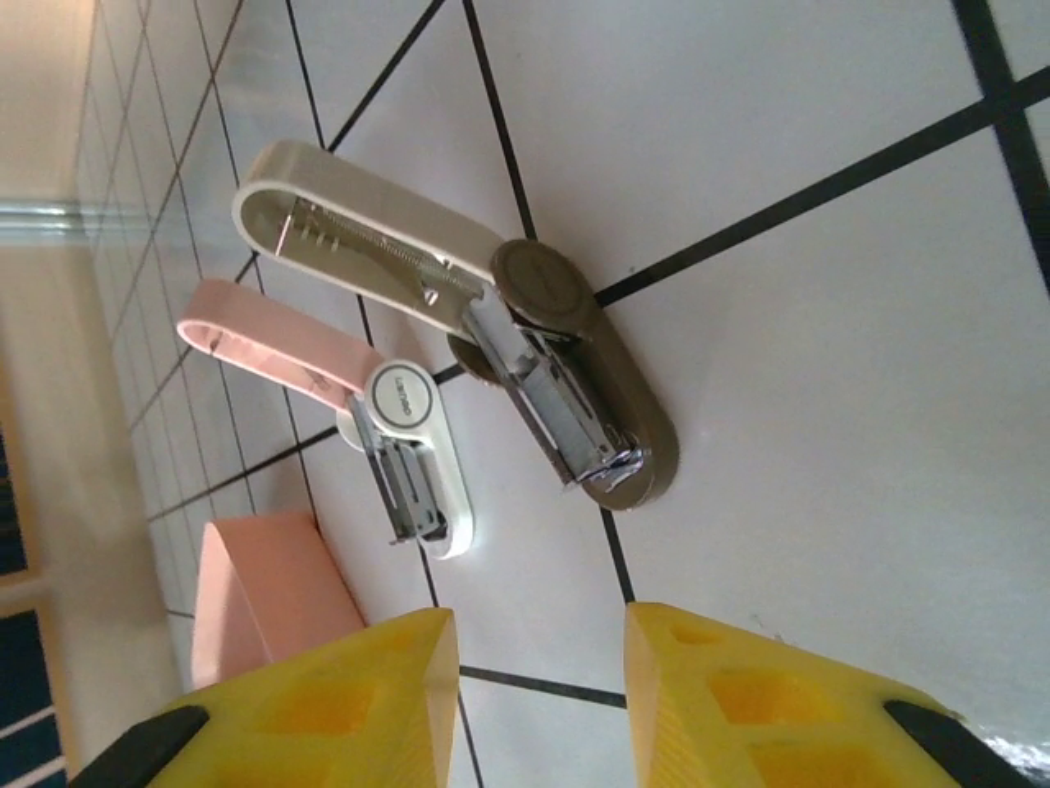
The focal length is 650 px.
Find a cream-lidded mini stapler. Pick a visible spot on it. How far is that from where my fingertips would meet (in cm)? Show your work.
Where the fingertips would meet: pixel (538, 640), depth ≈ 9.3 cm
Cream-lidded mini stapler: pixel (527, 327), depth ≈ 14.4 cm
Ahead = object depth - fingertip depth = 14.4 - 9.3 = 5.1 cm
Right of the fingertips ≈ -0.1 cm
Down from the fingertips ≈ -5.1 cm
Straight-line distance = sqrt(ahead^2 + right^2 + down^2) = sqrt(5.1^2 + (-0.1)^2 + (-5.1)^2) = 7.2 cm
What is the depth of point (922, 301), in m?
0.10
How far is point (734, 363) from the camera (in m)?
0.13
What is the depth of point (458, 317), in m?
0.16
